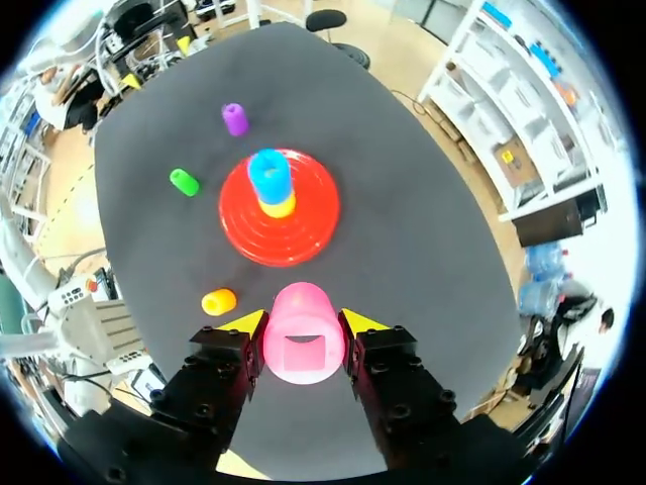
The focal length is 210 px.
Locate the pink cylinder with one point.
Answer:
(304,349)

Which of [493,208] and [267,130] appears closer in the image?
[267,130]

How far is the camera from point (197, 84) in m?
0.347

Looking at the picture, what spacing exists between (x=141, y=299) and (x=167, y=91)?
47.7 centimetres

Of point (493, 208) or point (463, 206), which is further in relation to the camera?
point (493, 208)

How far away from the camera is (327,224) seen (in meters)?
0.283

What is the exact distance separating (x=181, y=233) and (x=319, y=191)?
0.225 m

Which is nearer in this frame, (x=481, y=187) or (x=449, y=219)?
(x=449, y=219)

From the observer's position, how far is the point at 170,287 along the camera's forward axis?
0.919 feet

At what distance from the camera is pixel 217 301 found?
232mm

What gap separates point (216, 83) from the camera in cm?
34.7

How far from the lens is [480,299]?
29.2 centimetres

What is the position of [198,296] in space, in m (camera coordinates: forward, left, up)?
(0.281, 0.169, -0.091)

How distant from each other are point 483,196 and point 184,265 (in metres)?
1.663

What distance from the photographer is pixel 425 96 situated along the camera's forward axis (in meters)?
1.125

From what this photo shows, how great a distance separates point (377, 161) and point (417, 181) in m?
0.078

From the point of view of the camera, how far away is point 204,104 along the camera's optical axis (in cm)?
33.7

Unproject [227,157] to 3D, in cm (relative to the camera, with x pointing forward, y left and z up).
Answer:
(31.8, 13.8, 13.1)
